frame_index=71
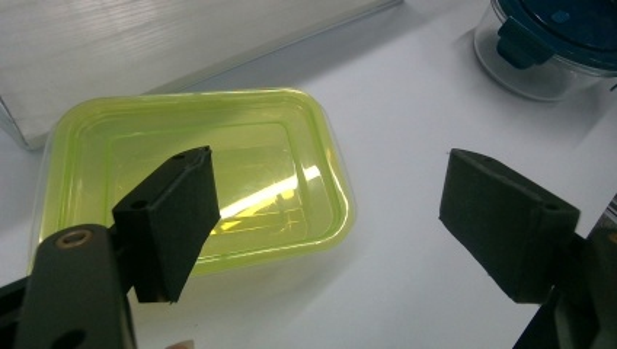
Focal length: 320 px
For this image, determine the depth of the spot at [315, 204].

Maybe 18.0 centimetres.

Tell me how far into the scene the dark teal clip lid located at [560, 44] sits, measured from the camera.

The depth is 28.7 centimetres.

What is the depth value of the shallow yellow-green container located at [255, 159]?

Maybe 19.2 centimetres.

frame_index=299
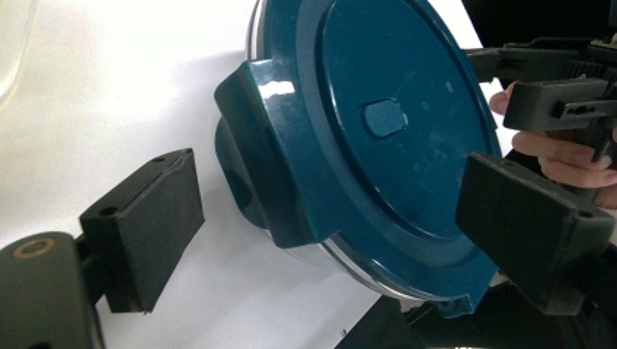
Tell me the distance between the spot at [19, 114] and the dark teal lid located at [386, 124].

They're about 12.2 centimetres apart.

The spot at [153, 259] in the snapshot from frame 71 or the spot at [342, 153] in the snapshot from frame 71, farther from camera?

The more distant is the spot at [342, 153] in the snapshot from frame 71.

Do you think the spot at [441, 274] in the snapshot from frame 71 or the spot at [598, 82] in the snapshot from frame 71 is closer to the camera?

The spot at [441, 274] in the snapshot from frame 71, it seems.

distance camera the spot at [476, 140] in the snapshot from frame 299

15.5 centimetres or so.

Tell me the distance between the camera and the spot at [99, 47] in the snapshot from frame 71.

It's 24.6 centimetres away.

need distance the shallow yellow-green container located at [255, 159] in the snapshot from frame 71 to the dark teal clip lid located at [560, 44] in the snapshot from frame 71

Around 30.0 centimetres.

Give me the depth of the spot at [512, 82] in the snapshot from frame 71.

Depth: 33.6 centimetres.

